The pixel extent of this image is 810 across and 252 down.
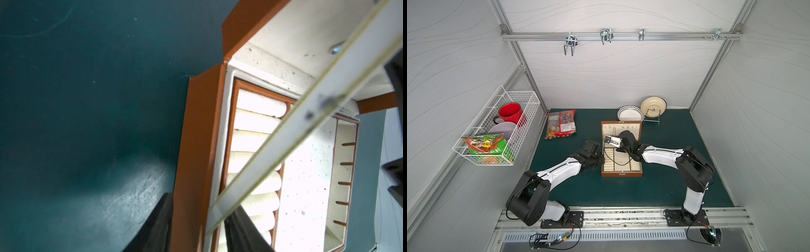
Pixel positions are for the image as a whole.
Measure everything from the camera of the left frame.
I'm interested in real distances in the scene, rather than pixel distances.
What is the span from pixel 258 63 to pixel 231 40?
30 mm

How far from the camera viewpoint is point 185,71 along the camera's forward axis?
5.50 inches

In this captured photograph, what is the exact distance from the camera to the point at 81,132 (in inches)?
4.19

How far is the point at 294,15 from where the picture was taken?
7.7 cm

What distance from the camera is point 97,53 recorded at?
108 mm

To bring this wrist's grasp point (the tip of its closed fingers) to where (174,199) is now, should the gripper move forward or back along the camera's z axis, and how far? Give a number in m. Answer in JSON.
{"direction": "forward", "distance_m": 0.037}

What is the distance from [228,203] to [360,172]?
510 millimetres

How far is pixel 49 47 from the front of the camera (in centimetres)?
9.6

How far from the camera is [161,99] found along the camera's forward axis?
0.131m

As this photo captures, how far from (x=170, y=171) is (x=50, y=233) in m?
0.092

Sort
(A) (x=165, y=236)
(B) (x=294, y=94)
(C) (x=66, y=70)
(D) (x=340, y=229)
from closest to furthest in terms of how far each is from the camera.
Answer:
1. (A) (x=165, y=236)
2. (C) (x=66, y=70)
3. (B) (x=294, y=94)
4. (D) (x=340, y=229)

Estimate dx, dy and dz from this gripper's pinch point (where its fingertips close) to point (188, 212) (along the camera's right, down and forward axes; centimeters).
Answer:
(-0.8, 1.2, 0.8)

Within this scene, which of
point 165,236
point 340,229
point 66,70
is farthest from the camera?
point 340,229

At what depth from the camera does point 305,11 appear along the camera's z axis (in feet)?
0.244

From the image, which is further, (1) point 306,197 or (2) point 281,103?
(1) point 306,197

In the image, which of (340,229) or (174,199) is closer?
(174,199)

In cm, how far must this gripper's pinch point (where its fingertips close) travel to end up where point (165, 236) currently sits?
2.7

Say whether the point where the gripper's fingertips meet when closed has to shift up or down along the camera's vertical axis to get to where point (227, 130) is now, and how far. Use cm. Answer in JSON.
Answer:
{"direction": "up", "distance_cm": 4.5}

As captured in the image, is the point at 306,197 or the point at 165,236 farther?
the point at 306,197

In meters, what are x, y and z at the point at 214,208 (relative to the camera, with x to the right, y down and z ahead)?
(0.009, 0.048, 0.084)

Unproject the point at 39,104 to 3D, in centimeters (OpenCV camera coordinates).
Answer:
(-10.8, -1.1, 9.5)

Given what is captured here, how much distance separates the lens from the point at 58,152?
0.332ft

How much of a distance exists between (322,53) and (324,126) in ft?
0.253

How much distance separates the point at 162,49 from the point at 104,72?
2.00 inches

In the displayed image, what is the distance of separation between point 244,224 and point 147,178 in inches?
3.68

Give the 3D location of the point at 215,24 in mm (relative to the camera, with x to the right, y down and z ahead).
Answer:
(17, -98, 151)

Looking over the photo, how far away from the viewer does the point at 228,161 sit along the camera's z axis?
0.295 ft
